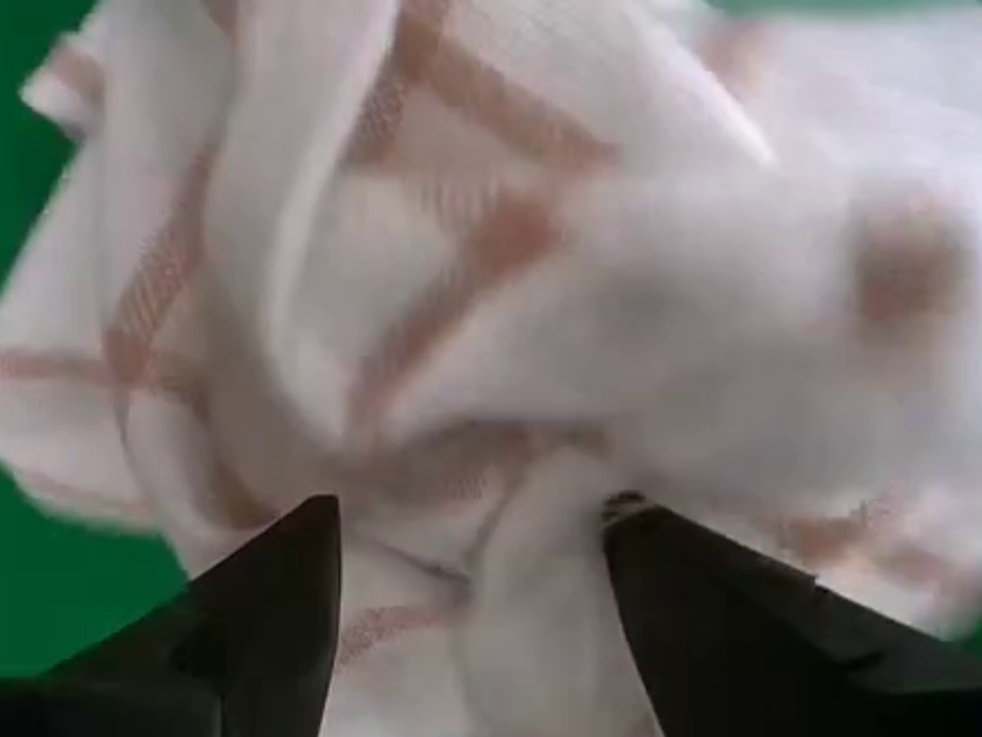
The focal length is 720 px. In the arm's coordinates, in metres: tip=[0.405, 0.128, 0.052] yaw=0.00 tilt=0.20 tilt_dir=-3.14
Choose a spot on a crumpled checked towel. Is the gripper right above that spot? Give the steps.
Crumpled checked towel: pixel (426, 424)
Where the gripper would land: (488, 514)
Error right in the image ≈ -0.010 m
Error up in the image ≈ 0.015 m
Image right, in the arm's axes = (cos(yaw), sin(yaw)) = (cos(0.00), sin(0.00)) = (1.000, 0.000)
Image up, in the arm's axes = (-sin(yaw), cos(yaw)) = (0.000, 1.000)
Move = error right * image right + error up * image up = -0.010 * (1.000, 0.000) + 0.015 * (0.000, 1.000) = (-0.010, 0.015) m
New position = tip + move = (0.405, 0.128) + (-0.010, 0.015) = (0.395, 0.143) m
Distance to move = sqrt((-0.010)^2 + 0.015^2) = 0.018 m
Lined up (within 0.02 m)? 0.018 < 0.02, so yes
